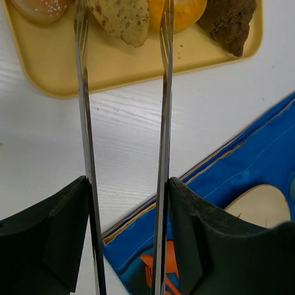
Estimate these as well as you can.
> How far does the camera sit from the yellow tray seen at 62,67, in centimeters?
Approx. 22.7 cm.
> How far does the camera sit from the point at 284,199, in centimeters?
Approx. 39.9 cm.
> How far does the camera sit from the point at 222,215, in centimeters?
Approx. 8.2 cm.
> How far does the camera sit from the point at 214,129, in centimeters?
Approx. 33.5 cm.
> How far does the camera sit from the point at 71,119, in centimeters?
Approx. 24.1 cm.
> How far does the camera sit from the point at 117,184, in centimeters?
Approx. 28.0 cm.
